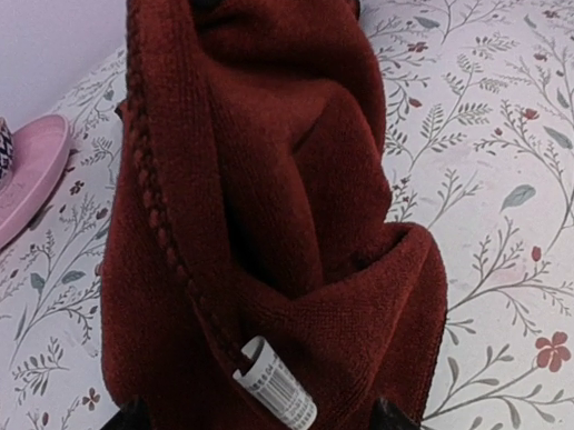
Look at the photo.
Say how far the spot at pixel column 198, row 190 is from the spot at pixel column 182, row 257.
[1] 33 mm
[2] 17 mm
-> 2
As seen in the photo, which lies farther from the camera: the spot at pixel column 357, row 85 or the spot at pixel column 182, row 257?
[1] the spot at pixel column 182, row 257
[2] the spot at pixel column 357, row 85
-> 2
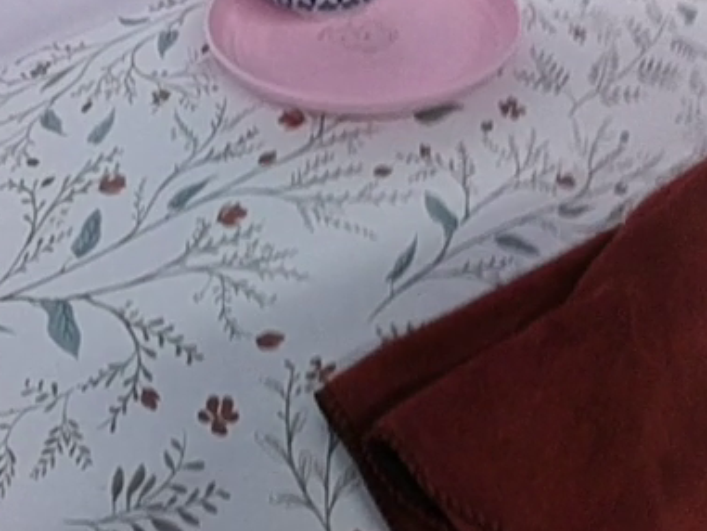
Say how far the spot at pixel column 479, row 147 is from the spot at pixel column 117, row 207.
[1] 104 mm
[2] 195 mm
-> 2
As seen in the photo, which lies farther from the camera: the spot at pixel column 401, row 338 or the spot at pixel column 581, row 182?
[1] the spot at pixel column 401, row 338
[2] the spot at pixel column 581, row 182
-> 2
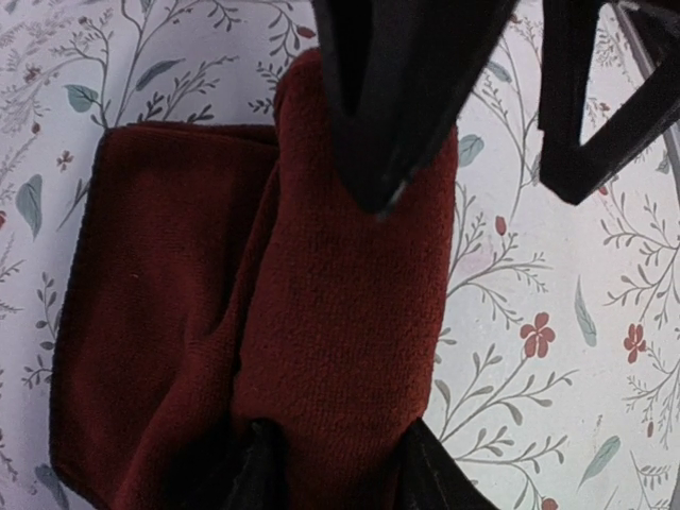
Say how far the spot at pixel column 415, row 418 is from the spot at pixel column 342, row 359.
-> 26 mm
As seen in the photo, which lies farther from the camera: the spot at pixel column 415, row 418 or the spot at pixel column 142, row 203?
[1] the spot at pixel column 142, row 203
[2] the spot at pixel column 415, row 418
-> 1
